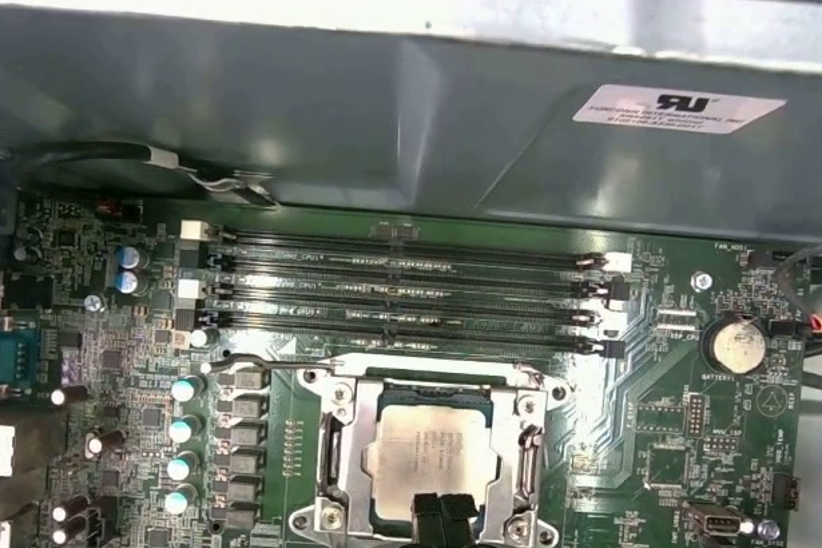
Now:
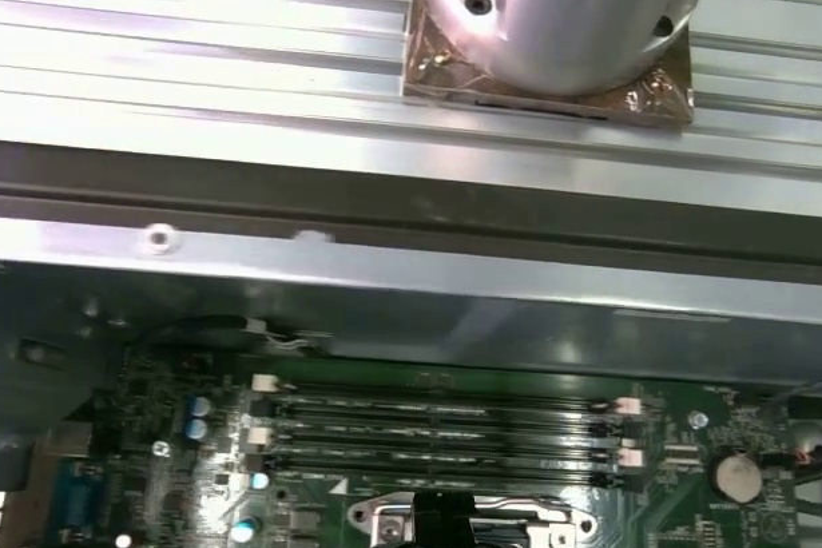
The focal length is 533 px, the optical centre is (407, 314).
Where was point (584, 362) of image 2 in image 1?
[571, 211]
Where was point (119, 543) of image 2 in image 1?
[54, 399]
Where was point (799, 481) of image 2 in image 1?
[810, 353]
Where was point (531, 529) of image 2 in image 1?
[496, 395]
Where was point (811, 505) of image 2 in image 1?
[821, 379]
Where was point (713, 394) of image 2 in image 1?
[723, 253]
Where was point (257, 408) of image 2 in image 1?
[187, 258]
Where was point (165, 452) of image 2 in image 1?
[98, 307]
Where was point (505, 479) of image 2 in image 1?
[471, 341]
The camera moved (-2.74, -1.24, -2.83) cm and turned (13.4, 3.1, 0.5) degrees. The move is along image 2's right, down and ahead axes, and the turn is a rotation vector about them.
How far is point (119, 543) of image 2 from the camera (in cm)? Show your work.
Match in image 1: (54, 399)
Lens distortion: small
Corrected for the turn = (54, 399) rotated by (-13.4, -3.1, -0.5) degrees = (-15, 545)
Parallax in x = -15 - 119 = -134 px
Pixels from centre = -15 - 407 = -422 px
Depth = (focal length * move right - pixels from centre * move ahead) / parallax = (533 * (-2.74) - (-422) * (-2.83)) / (-134) = (-1460.42 - 1194.26) / (-134) = -2654.68 / (-134) = 19.8 cm
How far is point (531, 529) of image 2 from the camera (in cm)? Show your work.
Match in image 1: (496, 395)
Lens distortion: small
Corrected for the turn = (496, 395) rotated by (-13.4, -3.1, -0.5) degrees = (473, 528)
Parallax in x = 473 - 531 = -58 px
Pixels from centre = 473 - 407 = 66 px
Depth = (focal length * move right - pixels from centre * move ahead) / parallax = (533 * (-2.74) - 66 * (-2.83)) / (-58) = (-1460.42 - (-186.78)) / (-58) = -1273.64 / (-58) = 22.0 cm
